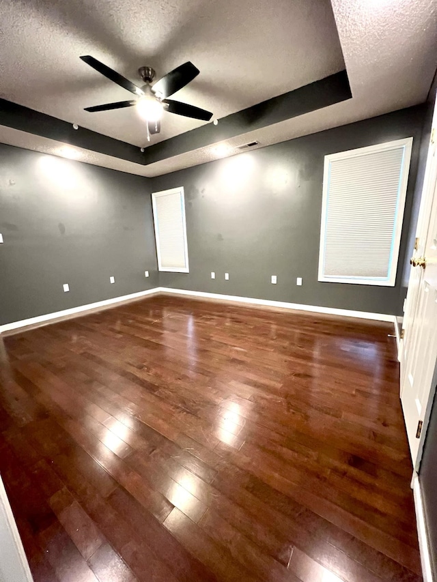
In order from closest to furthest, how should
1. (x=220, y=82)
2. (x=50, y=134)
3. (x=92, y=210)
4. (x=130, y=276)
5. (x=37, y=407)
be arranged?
(x=37, y=407)
(x=220, y=82)
(x=50, y=134)
(x=92, y=210)
(x=130, y=276)

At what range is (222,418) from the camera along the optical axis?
5.14 ft

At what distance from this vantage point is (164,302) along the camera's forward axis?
14.9ft

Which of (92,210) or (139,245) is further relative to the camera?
(139,245)

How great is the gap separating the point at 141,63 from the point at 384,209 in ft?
9.94

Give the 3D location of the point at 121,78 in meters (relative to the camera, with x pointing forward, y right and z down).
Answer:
(1.91, -0.79, -1.74)

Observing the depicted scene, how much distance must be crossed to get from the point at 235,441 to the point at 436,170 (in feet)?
6.14

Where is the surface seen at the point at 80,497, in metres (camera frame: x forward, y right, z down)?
(1.11, -0.65, 0.98)

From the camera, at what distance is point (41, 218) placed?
141 inches

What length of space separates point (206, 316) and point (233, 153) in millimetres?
2681

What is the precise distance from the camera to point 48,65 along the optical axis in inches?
83.1

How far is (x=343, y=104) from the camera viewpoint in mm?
2418

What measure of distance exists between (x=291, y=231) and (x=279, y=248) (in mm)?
307

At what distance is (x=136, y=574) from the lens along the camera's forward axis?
0.84m

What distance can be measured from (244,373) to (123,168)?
4.29 metres

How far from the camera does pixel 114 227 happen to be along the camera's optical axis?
4551 mm

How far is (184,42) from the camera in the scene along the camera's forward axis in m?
1.94

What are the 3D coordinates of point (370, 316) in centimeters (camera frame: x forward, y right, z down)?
(317, 206, 35)

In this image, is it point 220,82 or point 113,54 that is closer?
point 113,54

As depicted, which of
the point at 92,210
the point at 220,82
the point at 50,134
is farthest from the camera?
the point at 92,210

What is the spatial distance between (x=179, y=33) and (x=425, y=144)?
2299 millimetres

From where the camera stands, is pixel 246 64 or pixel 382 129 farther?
pixel 382 129

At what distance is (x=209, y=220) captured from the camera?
439cm
